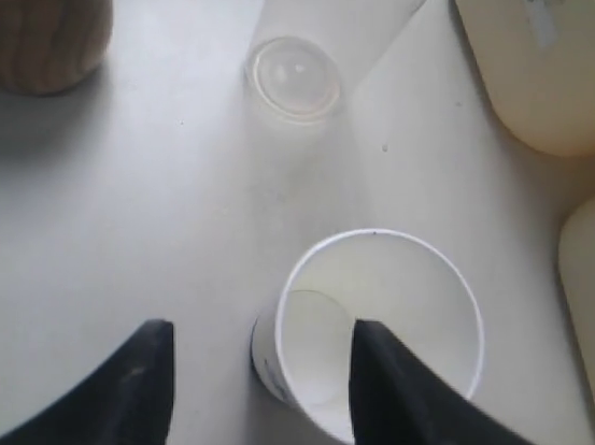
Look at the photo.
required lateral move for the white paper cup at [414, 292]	Right.
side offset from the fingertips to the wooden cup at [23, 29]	Left: 92 millimetres.
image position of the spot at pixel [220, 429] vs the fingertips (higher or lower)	Lower.
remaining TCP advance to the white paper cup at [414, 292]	82 millimetres.
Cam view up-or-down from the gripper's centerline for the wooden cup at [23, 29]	Up.
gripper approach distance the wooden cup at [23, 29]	117 millimetres.
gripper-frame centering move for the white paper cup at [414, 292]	Right: 59 millimetres, then down: 29 millimetres.
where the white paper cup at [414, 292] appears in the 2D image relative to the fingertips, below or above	Above.
